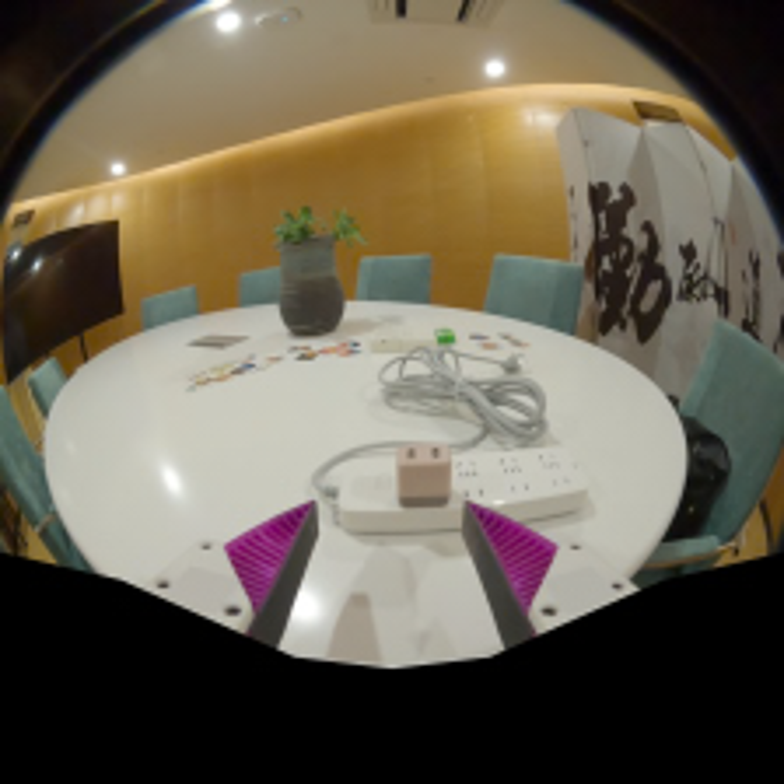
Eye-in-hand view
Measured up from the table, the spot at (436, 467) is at 7.2 cm.
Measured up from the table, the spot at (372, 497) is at 3.2 cm.
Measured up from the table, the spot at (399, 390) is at 2.7 cm.
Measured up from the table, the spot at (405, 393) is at 2.4 cm.
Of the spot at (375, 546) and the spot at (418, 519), the spot at (375, 546) is lower.
